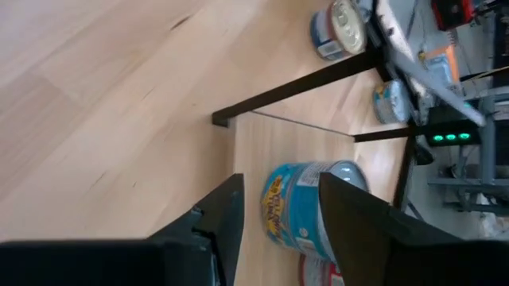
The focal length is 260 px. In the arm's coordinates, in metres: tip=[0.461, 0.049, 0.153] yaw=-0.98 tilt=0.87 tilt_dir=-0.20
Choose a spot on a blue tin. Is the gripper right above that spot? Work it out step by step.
Blue tin: pixel (306, 208)
Going straight down, the gripper lands at: (152, 190)
Error right in the image ≈ 0.083 m
Error up in the image ≈ -0.014 m
Image right, in the arm's axes = (cos(yaw), sin(yaw)) = (cos(-0.98), sin(-0.98)) = (0.557, -0.830)
Image up, in the arm's axes = (-sin(yaw), cos(yaw)) = (0.830, 0.557)
Move = error right × image right + error up × image up = 0.083 × (0.557, -0.830) + (-0.014) × (0.830, 0.557) = (0.035, -0.077) m
Target = tip + move = (0.461, 0.049) + (0.035, -0.077) = (0.496, -0.028) m
Length of the move = √(0.035² + (-0.077)²) = 0.085 m
Lined up (within 0.02 m)? 0.085 ≥ 0.02, so no
